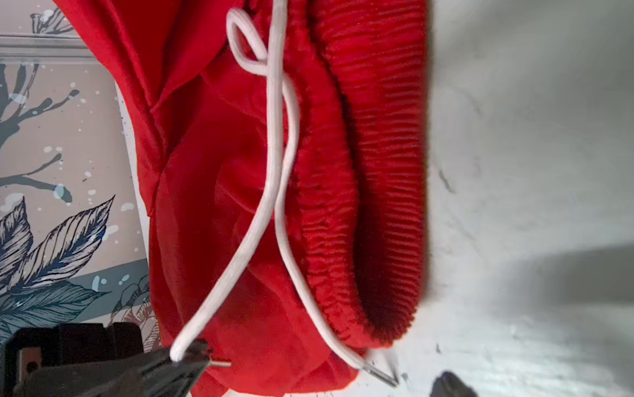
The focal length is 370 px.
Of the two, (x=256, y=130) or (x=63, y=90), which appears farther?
(x=63, y=90)

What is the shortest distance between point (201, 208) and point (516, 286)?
0.154 m

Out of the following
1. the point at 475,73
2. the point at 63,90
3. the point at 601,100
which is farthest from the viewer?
the point at 63,90

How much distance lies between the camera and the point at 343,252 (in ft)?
0.457

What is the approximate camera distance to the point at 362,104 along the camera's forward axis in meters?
0.134

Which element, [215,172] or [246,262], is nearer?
[246,262]

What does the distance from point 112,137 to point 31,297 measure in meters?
0.341

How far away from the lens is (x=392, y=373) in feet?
0.535

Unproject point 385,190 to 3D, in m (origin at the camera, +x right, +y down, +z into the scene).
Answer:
(0.024, -0.003, 0.134)

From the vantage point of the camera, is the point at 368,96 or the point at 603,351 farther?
the point at 368,96

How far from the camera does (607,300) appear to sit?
9.5cm

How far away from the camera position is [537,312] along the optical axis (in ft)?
0.356

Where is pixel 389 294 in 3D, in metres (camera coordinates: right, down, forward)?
(0.026, 0.032, 0.139)

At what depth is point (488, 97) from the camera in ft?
0.355

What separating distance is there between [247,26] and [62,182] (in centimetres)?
77.2

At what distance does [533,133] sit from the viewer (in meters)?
0.101

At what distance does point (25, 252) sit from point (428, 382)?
807 millimetres

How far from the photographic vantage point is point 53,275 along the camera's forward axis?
2.263 ft

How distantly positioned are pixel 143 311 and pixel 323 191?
29.81 inches

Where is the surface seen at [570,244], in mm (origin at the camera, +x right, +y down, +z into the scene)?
(63, 10, 98)

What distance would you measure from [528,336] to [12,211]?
865mm

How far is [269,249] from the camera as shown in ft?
0.556

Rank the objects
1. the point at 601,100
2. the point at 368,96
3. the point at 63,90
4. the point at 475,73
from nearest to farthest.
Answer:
the point at 601,100
the point at 475,73
the point at 368,96
the point at 63,90
